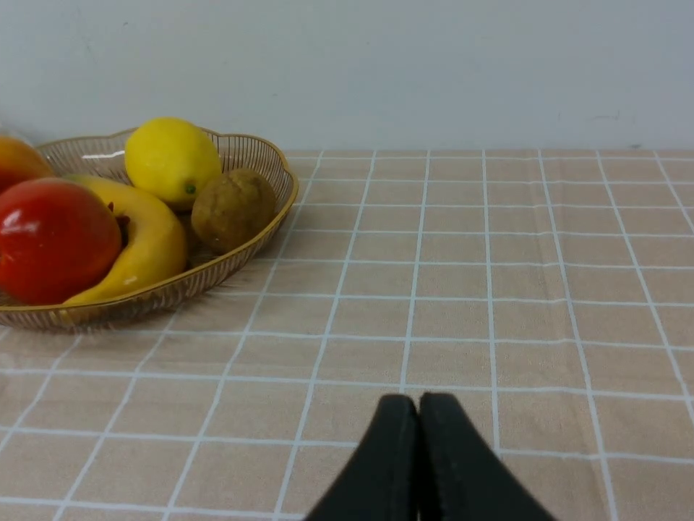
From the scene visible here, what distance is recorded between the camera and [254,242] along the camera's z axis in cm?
41.4

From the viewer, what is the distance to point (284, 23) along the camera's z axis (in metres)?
0.54

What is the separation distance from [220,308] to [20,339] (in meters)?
0.11

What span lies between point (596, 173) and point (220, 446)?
37.3 centimetres

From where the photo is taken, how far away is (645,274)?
401mm

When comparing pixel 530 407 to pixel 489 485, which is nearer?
pixel 489 485

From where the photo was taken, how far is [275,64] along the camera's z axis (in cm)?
56.1

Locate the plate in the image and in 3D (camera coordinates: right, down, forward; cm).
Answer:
(238, 257), at (-6.7, -0.2, 41.2)

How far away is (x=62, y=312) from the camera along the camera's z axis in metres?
0.36

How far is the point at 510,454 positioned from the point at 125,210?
0.28 metres

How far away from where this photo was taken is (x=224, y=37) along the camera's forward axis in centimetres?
55.4

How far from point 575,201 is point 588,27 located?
140mm

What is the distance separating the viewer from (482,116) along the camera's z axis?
22.05 inches

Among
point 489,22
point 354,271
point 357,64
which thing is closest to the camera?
point 354,271

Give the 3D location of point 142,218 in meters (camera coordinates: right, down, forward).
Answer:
(-0.128, -0.026, 0.425)

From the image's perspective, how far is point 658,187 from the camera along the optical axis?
49.8 cm

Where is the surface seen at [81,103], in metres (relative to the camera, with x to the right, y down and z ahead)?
(-0.236, -0.139, 0.610)

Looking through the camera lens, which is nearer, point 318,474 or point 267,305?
point 318,474
